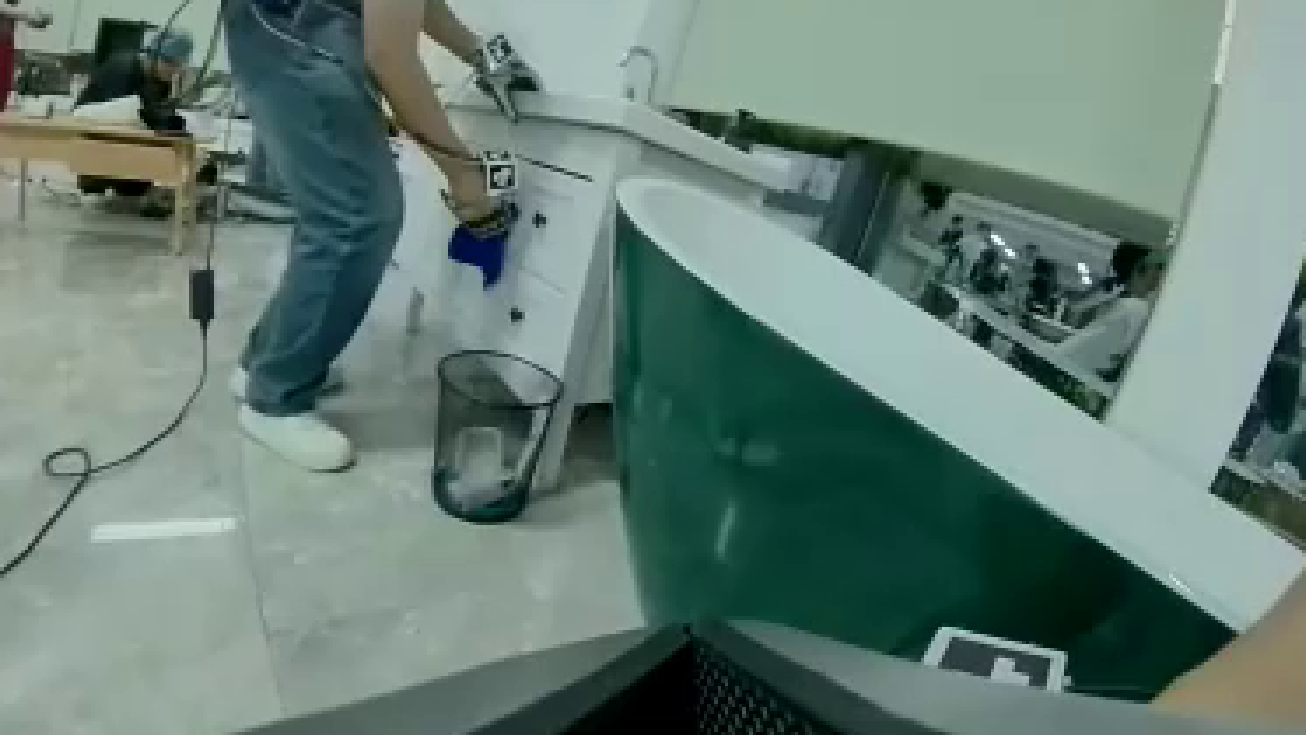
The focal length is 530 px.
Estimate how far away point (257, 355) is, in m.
0.873
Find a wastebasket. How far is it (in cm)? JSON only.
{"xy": [491, 432], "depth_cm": 92.7}
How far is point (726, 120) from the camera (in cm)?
164.3
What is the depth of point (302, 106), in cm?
71.7
